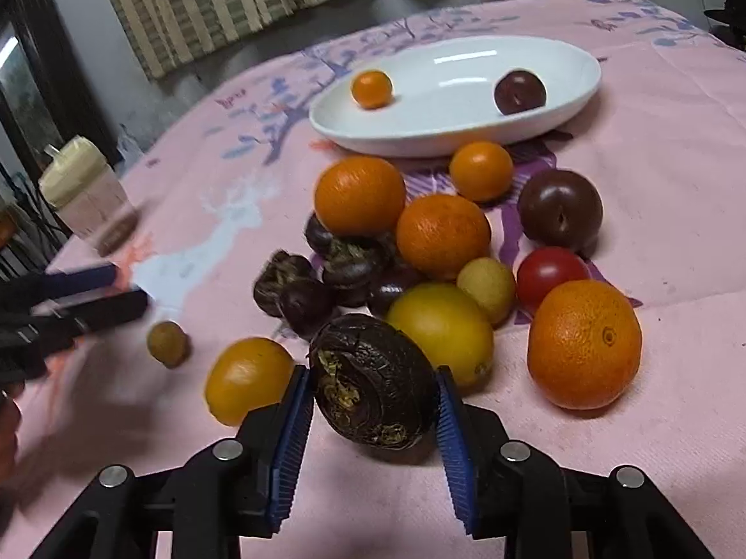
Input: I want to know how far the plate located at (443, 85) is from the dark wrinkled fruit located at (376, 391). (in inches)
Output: 13.7 inches
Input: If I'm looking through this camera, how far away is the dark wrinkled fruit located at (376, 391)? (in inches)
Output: 4.0 inches
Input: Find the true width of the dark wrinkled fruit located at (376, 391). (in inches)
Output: 1.7 inches
